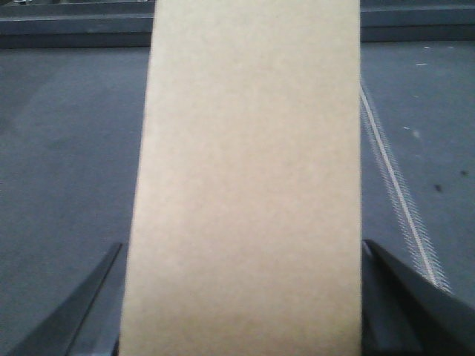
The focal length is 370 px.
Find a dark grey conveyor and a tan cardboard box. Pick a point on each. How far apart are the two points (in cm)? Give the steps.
Dark grey conveyor: pixel (67, 148), depth ≈ 62.8 cm
Tan cardboard box: pixel (249, 179), depth ≈ 8.2 cm
Gap across the image ≈ 29.4 cm
Depth gap = 62.8 − 8.2 = 54.6 cm
Straight-line distance = √(gap across the image² + depth gap²) = √(29.4² + 54.6²) = 62.0 cm
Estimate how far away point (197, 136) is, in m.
0.08
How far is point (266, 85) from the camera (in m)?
0.09
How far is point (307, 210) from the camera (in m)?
0.08
